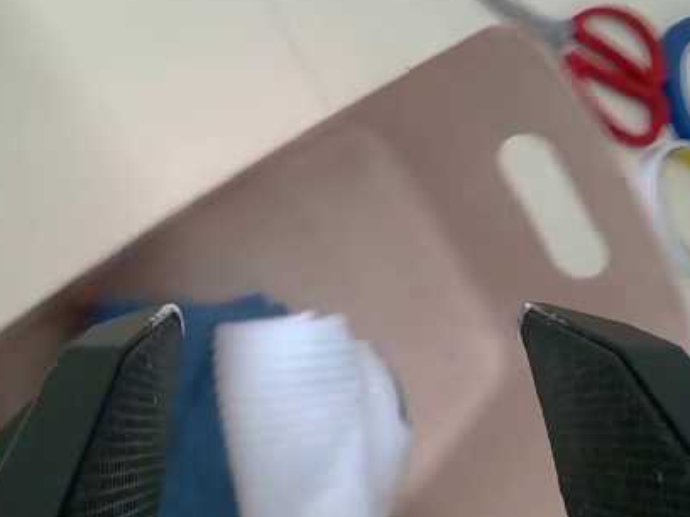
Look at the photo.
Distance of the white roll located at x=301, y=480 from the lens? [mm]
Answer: The white roll located at x=301, y=480 sits about 196 mm away.
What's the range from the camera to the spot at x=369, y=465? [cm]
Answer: Around 21.3 cm.
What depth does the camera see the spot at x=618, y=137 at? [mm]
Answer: 429 mm or so.
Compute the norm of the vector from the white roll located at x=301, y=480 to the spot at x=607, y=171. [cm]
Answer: My estimate is 16.5 cm.
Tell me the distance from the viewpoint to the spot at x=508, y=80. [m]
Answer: Roughly 0.256 m from the viewpoint.
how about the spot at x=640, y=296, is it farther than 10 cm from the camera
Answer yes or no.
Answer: yes
